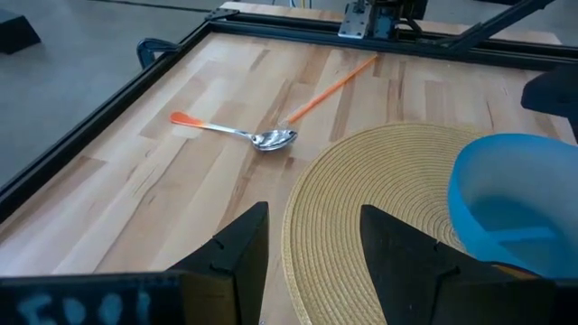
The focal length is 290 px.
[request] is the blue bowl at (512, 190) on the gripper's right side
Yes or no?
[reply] Yes.
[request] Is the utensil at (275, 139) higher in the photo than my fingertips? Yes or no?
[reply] Yes.
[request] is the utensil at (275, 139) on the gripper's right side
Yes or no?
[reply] No.
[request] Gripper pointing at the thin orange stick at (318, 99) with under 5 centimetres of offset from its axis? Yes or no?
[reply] Yes.
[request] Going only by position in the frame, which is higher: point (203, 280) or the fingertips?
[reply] The fingertips.
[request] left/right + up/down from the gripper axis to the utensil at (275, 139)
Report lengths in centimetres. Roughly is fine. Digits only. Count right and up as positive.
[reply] [-3, -4]
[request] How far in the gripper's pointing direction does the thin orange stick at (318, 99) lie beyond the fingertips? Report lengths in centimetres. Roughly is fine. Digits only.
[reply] 37
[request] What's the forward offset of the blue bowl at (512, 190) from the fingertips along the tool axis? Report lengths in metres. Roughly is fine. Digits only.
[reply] 0.19
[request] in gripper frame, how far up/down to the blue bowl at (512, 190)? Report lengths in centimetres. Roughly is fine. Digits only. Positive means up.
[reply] -8
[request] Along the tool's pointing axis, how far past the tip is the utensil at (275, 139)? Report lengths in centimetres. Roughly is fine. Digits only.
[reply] 27
